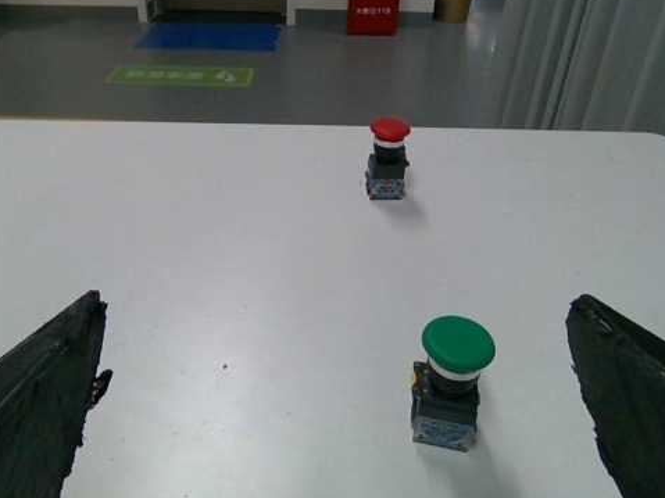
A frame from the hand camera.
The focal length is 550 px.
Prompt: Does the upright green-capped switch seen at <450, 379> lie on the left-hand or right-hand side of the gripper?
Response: Right!

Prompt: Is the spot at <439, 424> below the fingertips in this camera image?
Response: Yes.

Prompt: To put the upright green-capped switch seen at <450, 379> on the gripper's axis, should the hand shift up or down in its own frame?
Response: You'd move down.

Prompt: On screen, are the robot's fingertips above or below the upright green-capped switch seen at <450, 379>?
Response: The robot's fingertips appear above the upright green-capped switch seen at <450, 379> in the 2D image.

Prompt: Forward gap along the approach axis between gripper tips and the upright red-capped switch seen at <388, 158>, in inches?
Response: 15.5 in in the pointing direction.

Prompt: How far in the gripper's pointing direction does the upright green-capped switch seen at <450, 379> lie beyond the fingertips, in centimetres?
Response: Close to 11.9 cm.

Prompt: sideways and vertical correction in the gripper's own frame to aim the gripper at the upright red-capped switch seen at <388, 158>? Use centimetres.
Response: Move 9.1 cm right and 17.2 cm down.

